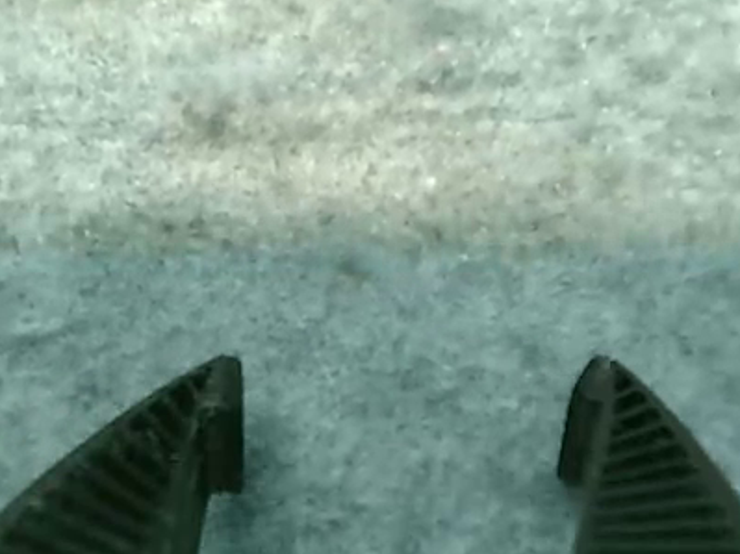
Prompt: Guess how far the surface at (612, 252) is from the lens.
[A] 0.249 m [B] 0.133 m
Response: [B] 0.133 m

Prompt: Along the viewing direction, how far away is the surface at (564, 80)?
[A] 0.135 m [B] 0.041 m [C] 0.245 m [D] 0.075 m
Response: [A] 0.135 m

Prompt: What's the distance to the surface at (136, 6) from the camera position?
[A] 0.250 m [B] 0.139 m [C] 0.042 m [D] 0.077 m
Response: [B] 0.139 m

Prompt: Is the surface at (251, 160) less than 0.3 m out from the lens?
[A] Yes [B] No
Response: [A] Yes

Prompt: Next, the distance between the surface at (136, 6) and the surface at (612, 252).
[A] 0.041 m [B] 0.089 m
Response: [B] 0.089 m

